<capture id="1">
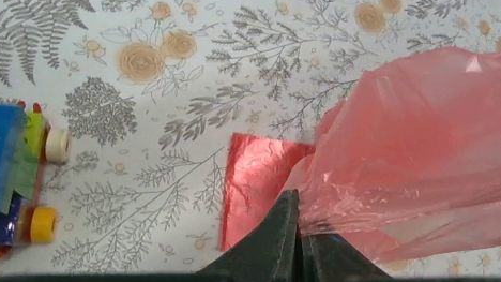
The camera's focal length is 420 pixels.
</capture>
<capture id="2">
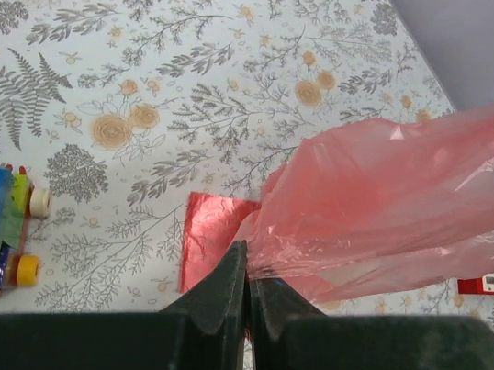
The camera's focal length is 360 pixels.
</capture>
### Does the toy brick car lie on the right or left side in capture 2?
left

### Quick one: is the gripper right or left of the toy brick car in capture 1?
right

